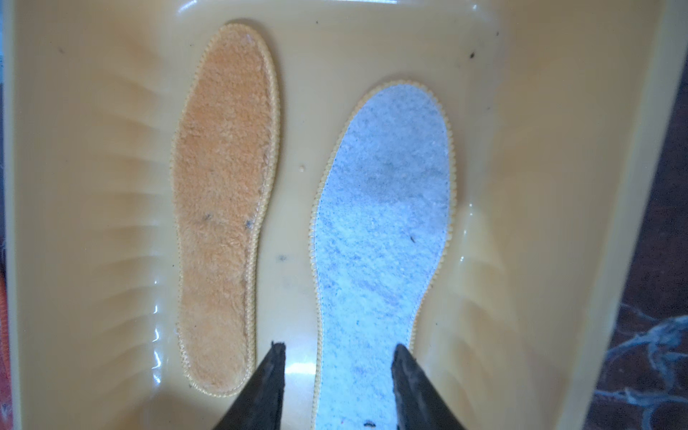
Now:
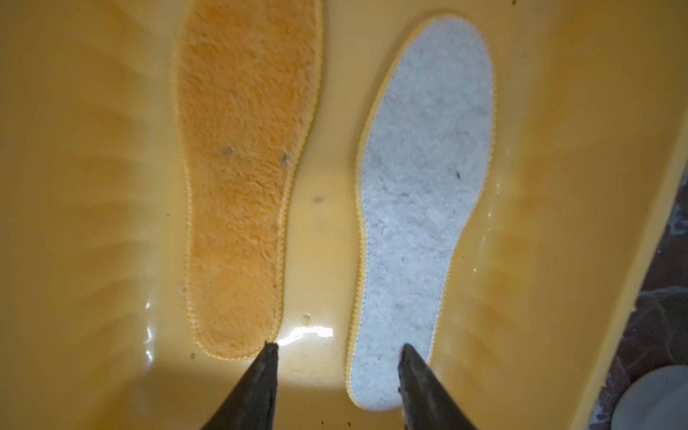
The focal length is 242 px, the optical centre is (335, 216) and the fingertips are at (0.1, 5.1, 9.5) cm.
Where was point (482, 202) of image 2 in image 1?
[445, 267]
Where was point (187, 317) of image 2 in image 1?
[180, 353]
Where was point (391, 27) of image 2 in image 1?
[339, 101]
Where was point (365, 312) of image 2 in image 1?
[325, 371]
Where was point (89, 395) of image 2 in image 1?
[108, 407]
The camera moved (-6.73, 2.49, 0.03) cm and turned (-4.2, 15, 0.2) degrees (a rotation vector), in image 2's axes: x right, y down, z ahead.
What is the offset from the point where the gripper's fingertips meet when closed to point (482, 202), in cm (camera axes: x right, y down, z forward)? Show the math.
In image 1: (445, 267)
Lens distortion: small
Without the rotation = (445, 267) rotated by (4.2, -15, -0.2) degrees = (375, 245)
Parallax in x = 375 - 482 = -107 px
Pixels from centre = 375 - 335 = 40 px
Depth = (focal length * move right - pixels from centre * move ahead) / parallax = (242 * (-6.73) - 40 * 0.03) / (-107) = (-1628.66 - 1.2) / (-107) = -1629.86 / (-107) = 15.2 cm
Right of the camera = (x - centre x) * depth / focal length = (482 - 335) * 15.2 / 242 = 9.2 cm
Down from the camera = (y - centre y) * depth / focal length = (202 - 216) * 15.2 / 242 = -0.9 cm
From the fingertips = (right, down, depth) - fingertips = (9.2, -0.9, 15.2) - (0.1, 5.1, 9.5) = (9.1, -6.0, 5.7) cm
Between the fingers? no
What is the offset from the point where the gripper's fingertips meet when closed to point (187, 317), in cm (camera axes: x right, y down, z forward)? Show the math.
In image 1: (180, 353)
Lens distortion: small
Without the rotation = (180, 353) rotated by (4.2, -15, -0.2) degrees = (81, 361)
Parallax in x = 81 - 187 = -106 px
Pixels from centre = 81 - 335 = -254 px
Depth = (focal length * move right - pixels from centre * move ahead) / parallax = (242 * (-6.73) - (-254) * 0.03) / (-106) = (-1628.66 - (-7.62)) / (-106) = -1621.04 / (-106) = 15.3 cm
Right of the camera ≈ -9.4 cm
Down from the camera ≈ 6.0 cm
From the fingertips = (right, down, depth) - fingertips = (-9.4, 6.0, 15.3) - (0.1, 5.1, 9.5) = (-9.5, 0.9, 5.8) cm
Between the fingers? no
